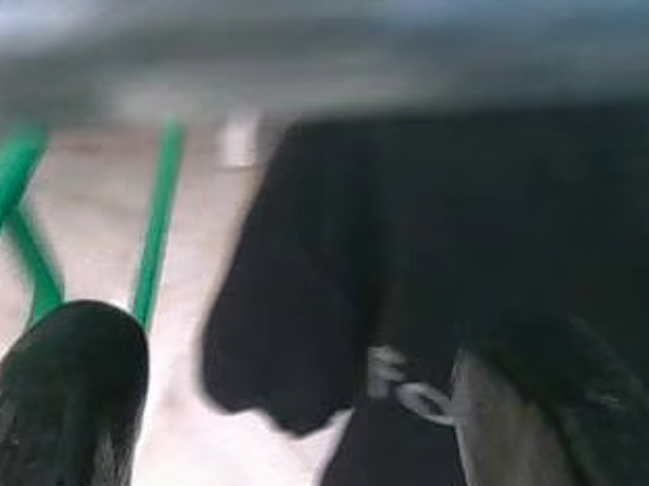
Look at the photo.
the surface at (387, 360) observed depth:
0.362 m
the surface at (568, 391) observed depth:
0.078 m
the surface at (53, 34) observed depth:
0.071 m
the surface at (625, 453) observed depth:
0.070 m
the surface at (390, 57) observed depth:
0.075 m
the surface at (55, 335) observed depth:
0.086 m
